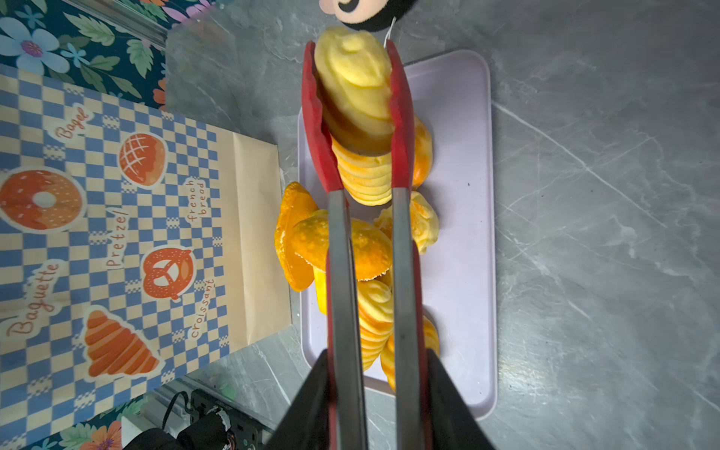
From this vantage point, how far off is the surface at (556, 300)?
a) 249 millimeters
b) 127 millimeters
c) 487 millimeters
a)
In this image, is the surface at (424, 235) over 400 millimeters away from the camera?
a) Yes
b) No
b)
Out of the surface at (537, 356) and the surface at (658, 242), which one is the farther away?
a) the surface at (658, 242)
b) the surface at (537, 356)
b)
